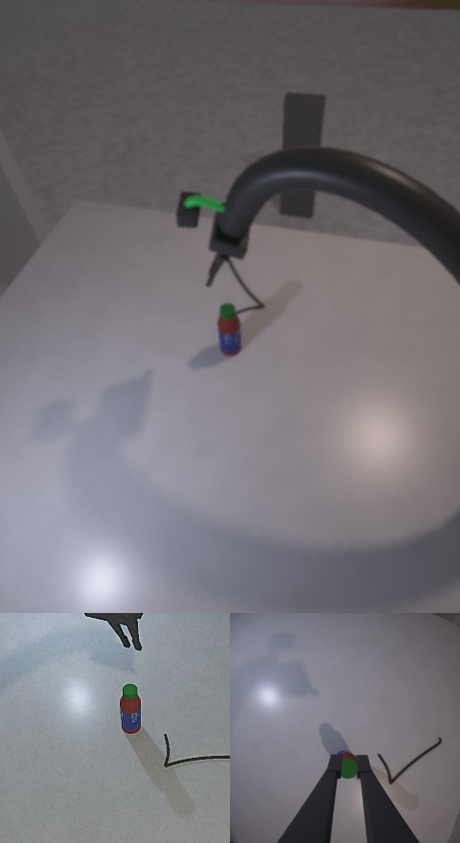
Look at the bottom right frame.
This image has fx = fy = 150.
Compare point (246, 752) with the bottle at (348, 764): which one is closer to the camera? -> The bottle at (348, 764) is nearer.
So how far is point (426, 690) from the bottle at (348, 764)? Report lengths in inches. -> 12.1 inches
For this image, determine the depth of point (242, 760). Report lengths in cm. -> Somewhere near 33.6 centimeters.
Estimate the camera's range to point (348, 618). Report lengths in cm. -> Around 38.7 centimeters.
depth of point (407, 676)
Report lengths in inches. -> Maybe 14.8 inches.
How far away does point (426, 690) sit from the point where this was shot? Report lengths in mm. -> 377 millimeters, roughly.
